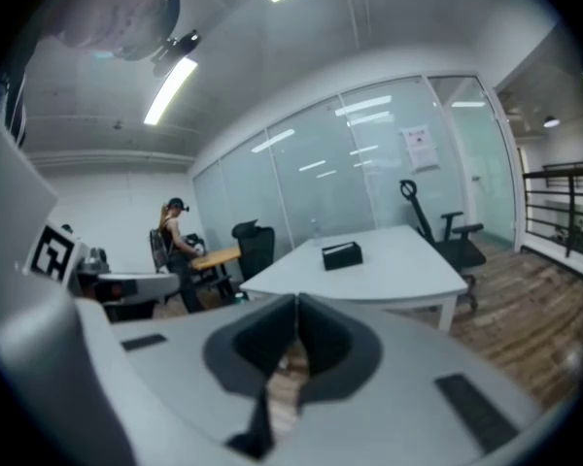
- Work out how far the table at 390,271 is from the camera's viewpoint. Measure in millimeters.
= 538
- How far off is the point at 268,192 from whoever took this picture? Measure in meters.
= 2.039
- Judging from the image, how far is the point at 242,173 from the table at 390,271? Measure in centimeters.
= 235.3
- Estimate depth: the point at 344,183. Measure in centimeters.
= 153.8
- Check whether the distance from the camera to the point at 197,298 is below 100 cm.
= no
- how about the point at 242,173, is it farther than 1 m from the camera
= yes
